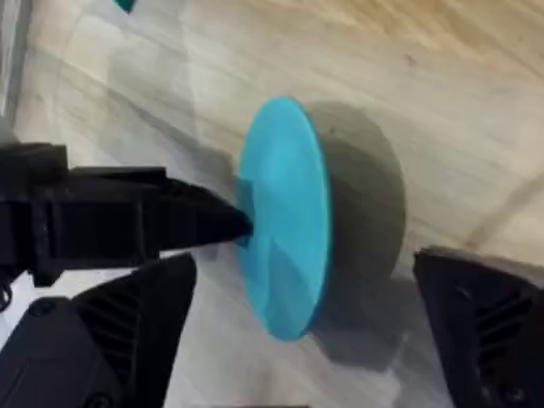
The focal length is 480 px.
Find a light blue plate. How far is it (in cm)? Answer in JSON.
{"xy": [283, 185], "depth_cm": 22.7}
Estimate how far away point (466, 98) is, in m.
0.20
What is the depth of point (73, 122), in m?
0.40
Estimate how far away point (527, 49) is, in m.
0.19
